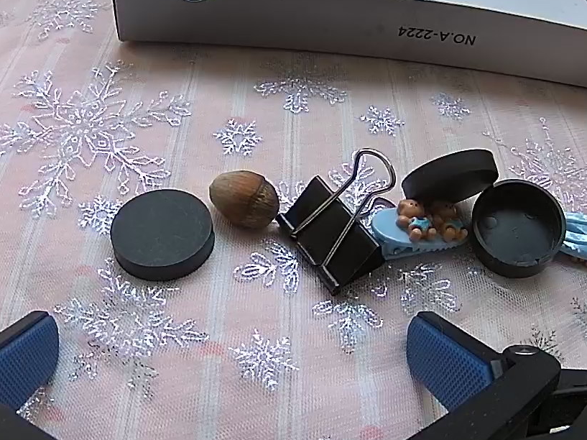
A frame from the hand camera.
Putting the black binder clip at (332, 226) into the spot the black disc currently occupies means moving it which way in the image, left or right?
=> left
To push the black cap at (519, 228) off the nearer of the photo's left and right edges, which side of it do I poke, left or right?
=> left
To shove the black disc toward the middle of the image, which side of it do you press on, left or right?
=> left
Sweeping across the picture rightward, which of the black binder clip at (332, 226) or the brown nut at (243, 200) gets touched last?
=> the black binder clip
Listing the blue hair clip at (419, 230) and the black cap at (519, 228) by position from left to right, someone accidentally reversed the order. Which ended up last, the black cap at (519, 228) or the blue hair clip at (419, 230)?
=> the blue hair clip
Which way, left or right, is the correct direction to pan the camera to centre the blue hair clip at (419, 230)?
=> right
